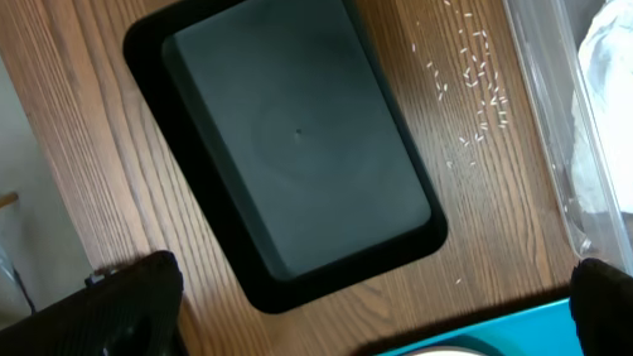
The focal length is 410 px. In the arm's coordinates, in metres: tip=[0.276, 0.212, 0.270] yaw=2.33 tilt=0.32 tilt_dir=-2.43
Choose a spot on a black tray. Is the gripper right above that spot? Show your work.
Black tray: pixel (252, 61)
Going straight down, the gripper lands at: (372, 125)
Gap right in the picture: about -0.106 m
Gap up in the picture: about 0.057 m
Picture right, in the arm's axes = (cos(yaw), sin(yaw)) = (cos(2.33), sin(2.33)) = (-0.688, 0.725)
Picture up, in the arm's axes = (-sin(yaw), cos(yaw)) = (-0.725, -0.688)
Move = gap right * picture right + gap up * picture up = -0.106 * (-0.688, 0.725) + 0.057 * (-0.725, -0.688) = (0.032, -0.116) m
New position = tip + move = (0.276, 0.212) + (0.032, -0.116) = (0.308, 0.096) m
Length of the move = sqrt(0.032^2 + (-0.116)^2) = 0.120 m
Lined up (within 0.02 m)? 0.120 >= 0.02, so no
